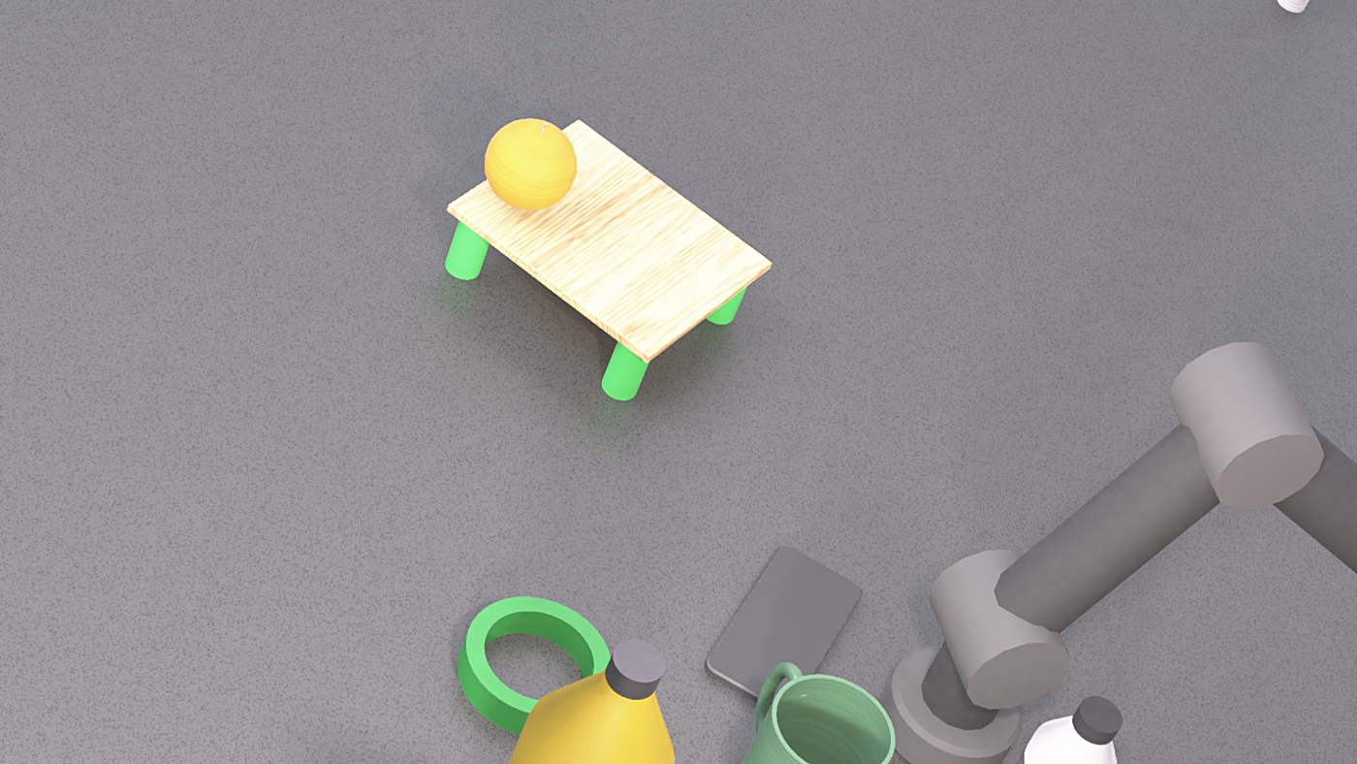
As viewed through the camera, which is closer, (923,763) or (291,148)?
(923,763)

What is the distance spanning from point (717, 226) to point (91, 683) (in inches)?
25.34

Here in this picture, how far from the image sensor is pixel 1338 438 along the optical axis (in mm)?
2477

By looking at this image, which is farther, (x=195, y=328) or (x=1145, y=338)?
(x=1145, y=338)

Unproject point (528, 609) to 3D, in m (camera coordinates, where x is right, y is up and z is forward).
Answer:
(-0.101, -0.153, 2.061)

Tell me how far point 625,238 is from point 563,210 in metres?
0.05

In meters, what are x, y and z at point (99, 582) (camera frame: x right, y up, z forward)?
(-0.379, -0.131, 2.000)

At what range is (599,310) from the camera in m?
2.23

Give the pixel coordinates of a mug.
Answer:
[818,722]

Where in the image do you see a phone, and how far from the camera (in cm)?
(783, 622), 214.4 cm

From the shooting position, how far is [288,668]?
199.7 cm

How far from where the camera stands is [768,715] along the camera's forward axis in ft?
6.41

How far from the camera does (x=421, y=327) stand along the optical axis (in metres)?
2.25

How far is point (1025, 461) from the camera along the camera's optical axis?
92.40 inches

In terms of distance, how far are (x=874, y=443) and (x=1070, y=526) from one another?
332mm

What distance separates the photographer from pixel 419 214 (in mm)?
2336

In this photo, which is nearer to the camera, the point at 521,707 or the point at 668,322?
the point at 521,707

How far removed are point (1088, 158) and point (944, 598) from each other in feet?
2.29

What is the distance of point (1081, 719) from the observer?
1.97 m
